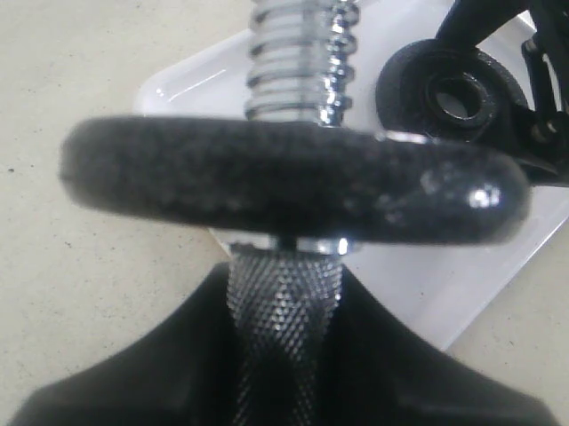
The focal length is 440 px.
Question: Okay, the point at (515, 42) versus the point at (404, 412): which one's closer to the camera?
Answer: The point at (404, 412).

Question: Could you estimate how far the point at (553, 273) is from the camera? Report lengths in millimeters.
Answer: About 239 millimeters.

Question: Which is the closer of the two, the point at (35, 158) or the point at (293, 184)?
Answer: The point at (293, 184).

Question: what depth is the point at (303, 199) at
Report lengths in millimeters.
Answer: About 62 millimeters.

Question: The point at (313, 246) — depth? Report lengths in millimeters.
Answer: About 80 millimeters.

